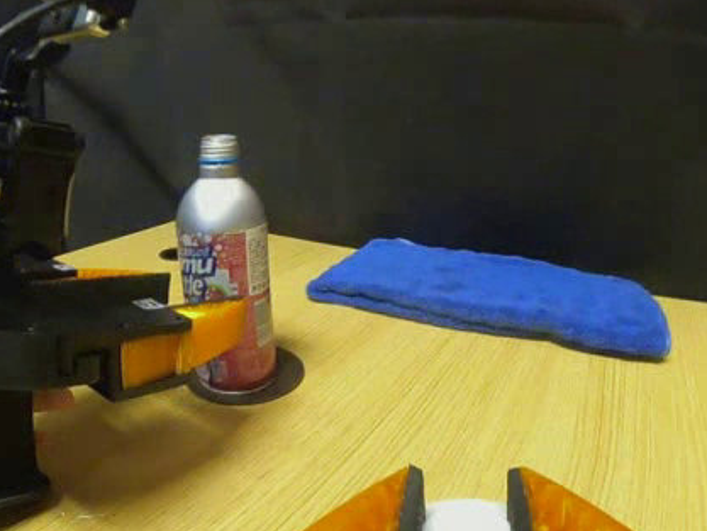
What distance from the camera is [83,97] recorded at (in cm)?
87.7

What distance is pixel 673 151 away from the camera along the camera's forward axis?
46.9 cm

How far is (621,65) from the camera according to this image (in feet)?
1.514

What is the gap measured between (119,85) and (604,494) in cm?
96.4

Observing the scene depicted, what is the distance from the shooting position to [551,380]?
1.353 ft

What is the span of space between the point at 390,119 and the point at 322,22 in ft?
0.564

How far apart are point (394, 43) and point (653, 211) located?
0.369 m

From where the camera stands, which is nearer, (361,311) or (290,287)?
(361,311)

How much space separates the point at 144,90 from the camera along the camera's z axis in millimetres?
838

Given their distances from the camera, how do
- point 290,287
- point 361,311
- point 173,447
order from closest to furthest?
1. point 173,447
2. point 361,311
3. point 290,287

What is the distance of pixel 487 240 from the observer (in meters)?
0.640

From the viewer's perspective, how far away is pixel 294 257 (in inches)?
28.55

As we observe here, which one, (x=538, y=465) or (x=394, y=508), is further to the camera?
(x=538, y=465)

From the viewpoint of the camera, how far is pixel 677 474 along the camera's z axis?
0.278 metres

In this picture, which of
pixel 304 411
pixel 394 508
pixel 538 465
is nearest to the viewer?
pixel 394 508

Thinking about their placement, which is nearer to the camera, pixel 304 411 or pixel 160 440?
pixel 160 440

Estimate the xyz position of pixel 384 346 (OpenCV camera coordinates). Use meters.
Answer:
(0.026, 0.084, 0.488)

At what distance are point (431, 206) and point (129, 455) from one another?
0.474 metres

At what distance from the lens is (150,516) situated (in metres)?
0.274

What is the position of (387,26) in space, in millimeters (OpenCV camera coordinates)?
(30, -318, 584)

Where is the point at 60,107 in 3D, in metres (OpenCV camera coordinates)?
(-0.575, -0.322, 0.889)

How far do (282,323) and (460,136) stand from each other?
308mm

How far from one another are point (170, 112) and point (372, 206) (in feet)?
1.368
